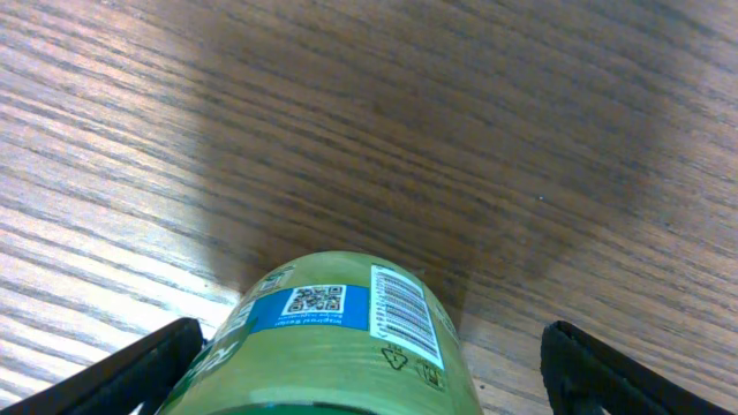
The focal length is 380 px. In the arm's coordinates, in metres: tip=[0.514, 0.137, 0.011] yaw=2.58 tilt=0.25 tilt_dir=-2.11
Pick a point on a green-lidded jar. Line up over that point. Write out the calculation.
Green-lidded jar: at (334, 345)
Spot straight below the gripper: (369, 303)
Gap right in the picture ≈ -0.006 m
Gap up in the picture ≈ 0.017 m, ignoring height (the point only appears below the landing spot because of the viewpoint)
Picture right, in the arm's axes = (cos(yaw), sin(yaw)) = (cos(2.58), sin(2.58)) = (-0.846, 0.533)
Picture up, in the arm's axes = (-sin(yaw), cos(yaw)) = (-0.533, -0.846)
Move = gap right × picture right + gap up × picture up = -0.006 × (-0.846, 0.533) + 0.017 × (-0.533, -0.846) = (-0.004, -0.018) m
Target = tip + move = (0.514, 0.137) + (-0.004, -0.018) = (0.510, 0.119) m
Length of the move = √((-0.004)² + (-0.018)²) = 0.018 m
Lined up to begin with (within 0.02 m)? 0.018 < 0.02, so yes
